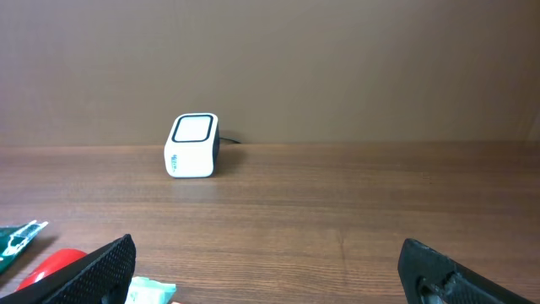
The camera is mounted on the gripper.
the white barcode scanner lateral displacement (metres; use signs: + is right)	-0.139
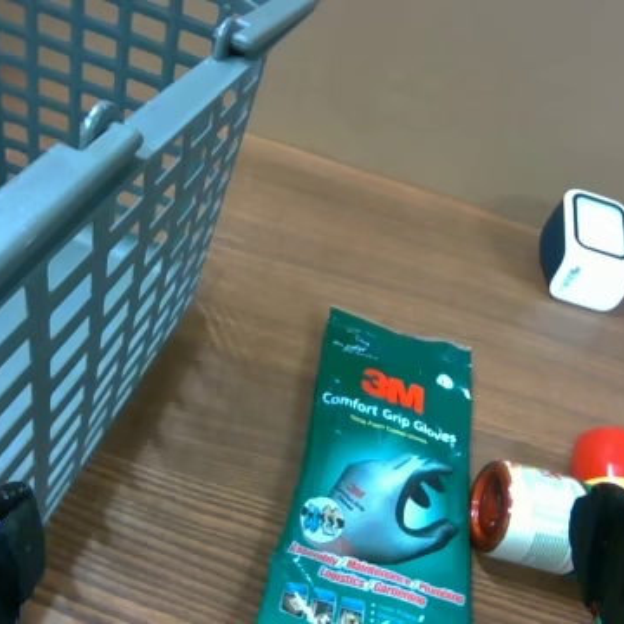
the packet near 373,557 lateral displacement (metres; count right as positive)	0.037
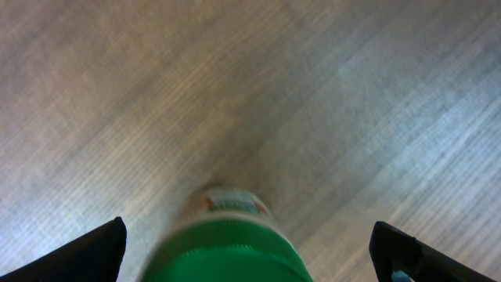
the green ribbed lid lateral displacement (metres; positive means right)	-0.006
